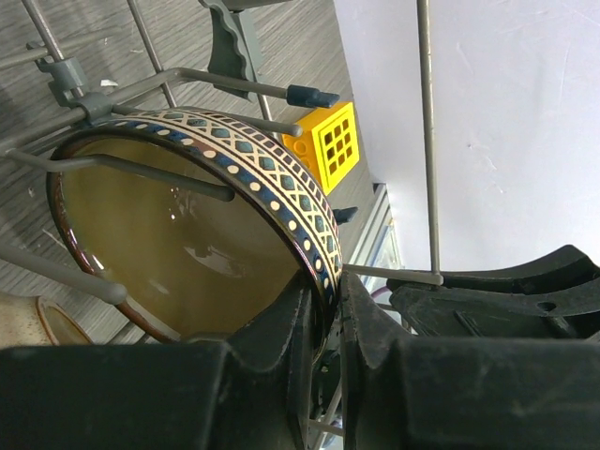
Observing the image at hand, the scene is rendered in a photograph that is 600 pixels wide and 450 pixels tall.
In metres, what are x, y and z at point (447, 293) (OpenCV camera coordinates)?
(0.083, 0.039, 0.220)

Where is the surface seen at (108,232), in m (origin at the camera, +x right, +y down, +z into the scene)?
(-0.077, 0.003, 0.168)

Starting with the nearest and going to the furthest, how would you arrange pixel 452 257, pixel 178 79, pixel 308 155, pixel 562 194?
pixel 178 79, pixel 308 155, pixel 562 194, pixel 452 257

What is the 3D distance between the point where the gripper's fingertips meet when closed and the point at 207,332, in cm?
6.1

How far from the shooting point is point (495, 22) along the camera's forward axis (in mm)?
418

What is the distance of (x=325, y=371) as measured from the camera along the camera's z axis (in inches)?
17.17

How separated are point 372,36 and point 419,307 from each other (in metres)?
0.371

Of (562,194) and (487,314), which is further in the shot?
(562,194)

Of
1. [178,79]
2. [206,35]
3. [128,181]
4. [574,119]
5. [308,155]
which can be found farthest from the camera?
[574,119]

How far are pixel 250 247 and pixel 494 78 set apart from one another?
421mm

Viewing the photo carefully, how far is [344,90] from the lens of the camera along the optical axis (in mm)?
474

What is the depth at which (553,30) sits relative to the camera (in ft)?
1.316

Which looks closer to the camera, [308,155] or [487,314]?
[487,314]

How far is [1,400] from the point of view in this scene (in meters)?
0.032

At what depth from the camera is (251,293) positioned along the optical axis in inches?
6.81

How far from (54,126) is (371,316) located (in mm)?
129

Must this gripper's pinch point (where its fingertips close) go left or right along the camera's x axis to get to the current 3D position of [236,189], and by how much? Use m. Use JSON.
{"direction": "left", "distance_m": 0.026}

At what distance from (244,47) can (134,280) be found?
0.364 ft

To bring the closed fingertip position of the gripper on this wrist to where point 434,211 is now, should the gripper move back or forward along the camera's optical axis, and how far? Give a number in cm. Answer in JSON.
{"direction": "forward", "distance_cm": 4.3}

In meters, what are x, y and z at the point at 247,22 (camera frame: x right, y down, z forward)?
(-0.023, -0.088, 0.179)

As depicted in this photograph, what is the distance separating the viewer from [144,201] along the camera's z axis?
168 millimetres

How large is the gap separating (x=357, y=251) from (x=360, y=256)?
1.3cm

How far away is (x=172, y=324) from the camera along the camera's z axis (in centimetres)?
17.9

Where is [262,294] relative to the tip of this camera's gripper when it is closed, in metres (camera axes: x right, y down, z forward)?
(-0.025, 0.010, 0.022)

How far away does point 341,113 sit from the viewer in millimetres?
395

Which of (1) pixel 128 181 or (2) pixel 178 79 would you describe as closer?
(1) pixel 128 181

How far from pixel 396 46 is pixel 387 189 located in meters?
0.223
